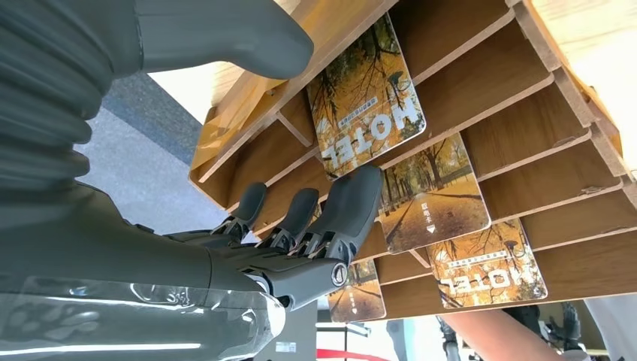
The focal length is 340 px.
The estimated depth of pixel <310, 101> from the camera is 0.188 meters.
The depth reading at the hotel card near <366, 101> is 0.156 meters.
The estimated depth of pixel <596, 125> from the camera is 0.121 meters.
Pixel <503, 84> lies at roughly 0.125 meters from the camera.
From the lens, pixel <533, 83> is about 0.116 meters away.
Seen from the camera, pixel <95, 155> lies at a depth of 1.364 meters.
